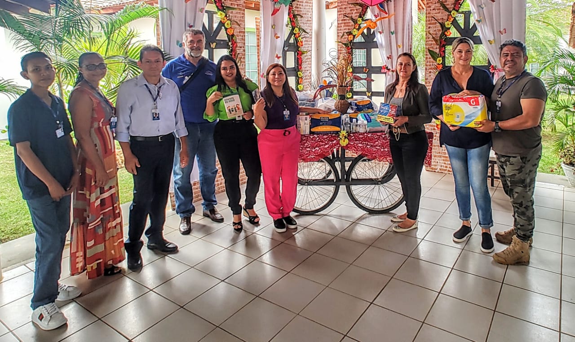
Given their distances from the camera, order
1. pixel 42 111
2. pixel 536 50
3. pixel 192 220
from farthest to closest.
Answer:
pixel 536 50 > pixel 192 220 > pixel 42 111

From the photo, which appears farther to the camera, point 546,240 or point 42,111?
point 546,240

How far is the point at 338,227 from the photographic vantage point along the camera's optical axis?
12.7 feet

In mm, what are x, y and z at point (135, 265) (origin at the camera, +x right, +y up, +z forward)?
(-1192, -744, 3117)

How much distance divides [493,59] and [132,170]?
14.3 feet

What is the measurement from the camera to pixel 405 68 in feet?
11.0

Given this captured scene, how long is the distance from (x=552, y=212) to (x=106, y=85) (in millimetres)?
4735

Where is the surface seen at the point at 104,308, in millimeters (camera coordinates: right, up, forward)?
(-1203, -904, 2611)

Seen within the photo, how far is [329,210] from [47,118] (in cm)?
286

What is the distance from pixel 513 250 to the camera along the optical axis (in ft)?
10.1

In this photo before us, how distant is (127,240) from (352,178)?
7.36 feet

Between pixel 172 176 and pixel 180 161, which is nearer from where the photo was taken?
pixel 180 161

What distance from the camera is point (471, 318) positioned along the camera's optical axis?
2.41m

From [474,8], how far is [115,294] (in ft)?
16.4

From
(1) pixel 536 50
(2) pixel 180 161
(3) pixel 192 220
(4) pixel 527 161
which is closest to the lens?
(4) pixel 527 161

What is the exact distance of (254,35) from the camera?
27.6 feet

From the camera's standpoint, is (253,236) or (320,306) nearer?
(320,306)

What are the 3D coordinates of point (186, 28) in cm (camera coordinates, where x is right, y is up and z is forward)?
(-106, 149, 415)

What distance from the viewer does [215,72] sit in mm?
3635

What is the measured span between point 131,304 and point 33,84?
150cm

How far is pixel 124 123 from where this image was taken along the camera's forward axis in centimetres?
286

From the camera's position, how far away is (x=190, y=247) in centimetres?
349

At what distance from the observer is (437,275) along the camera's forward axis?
9.64ft
